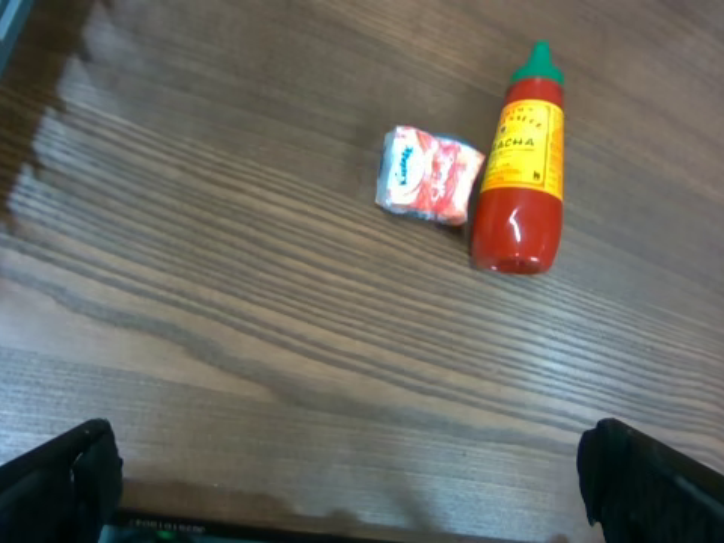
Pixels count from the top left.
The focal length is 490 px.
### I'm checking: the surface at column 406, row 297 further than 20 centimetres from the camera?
yep

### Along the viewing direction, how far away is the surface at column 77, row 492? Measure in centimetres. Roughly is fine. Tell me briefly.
8 centimetres.

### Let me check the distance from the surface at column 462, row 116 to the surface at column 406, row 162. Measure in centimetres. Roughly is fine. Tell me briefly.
roughly 8 centimetres

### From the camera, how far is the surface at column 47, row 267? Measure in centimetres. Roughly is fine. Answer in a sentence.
The depth is 29 centimetres.

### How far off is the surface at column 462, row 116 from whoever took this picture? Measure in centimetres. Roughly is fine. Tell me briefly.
About 38 centimetres from the camera.

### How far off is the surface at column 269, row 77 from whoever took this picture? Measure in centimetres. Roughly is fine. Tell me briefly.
Maybe 33 centimetres.

